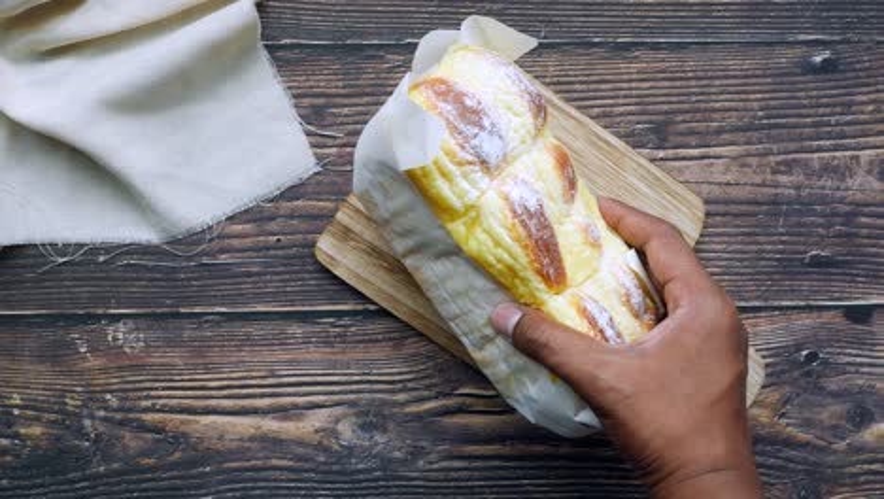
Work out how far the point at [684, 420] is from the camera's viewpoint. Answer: 32.9 inches.
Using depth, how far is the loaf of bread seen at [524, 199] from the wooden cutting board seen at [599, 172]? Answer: 5.0 inches.
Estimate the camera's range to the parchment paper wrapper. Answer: 35.0 inches.
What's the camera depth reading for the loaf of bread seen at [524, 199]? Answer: 33.1 inches.
